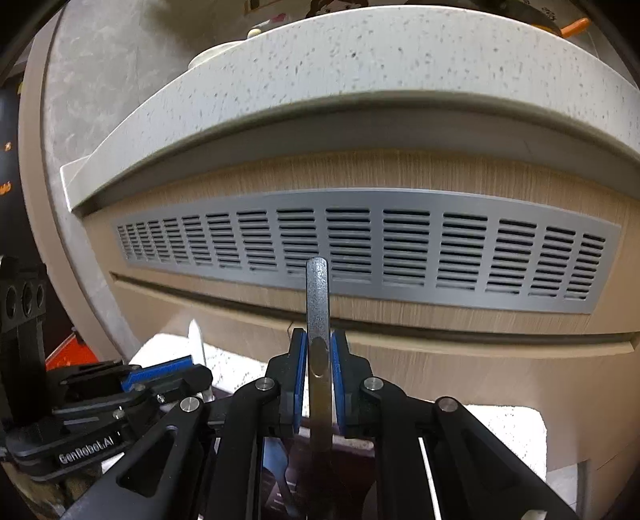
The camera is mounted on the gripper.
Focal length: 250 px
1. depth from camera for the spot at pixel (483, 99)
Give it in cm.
Roughly 7.8 centimeters from the viewpoint.
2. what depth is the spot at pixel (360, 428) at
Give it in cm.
Close to 6.8 centimeters.
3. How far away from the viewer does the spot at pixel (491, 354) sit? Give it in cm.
It's roughly 16.9 centimeters from the lens.
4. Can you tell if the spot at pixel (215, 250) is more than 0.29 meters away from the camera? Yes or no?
No.
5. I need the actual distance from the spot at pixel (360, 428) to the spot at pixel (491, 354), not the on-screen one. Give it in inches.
~6.8 inches
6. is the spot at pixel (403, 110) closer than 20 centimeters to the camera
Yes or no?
Yes.
